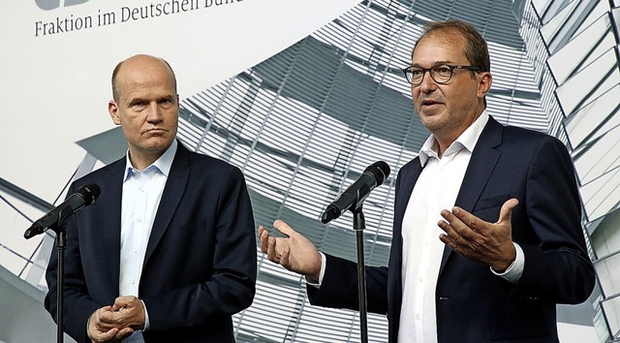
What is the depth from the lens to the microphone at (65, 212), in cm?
283.8
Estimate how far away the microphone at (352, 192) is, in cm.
252.9
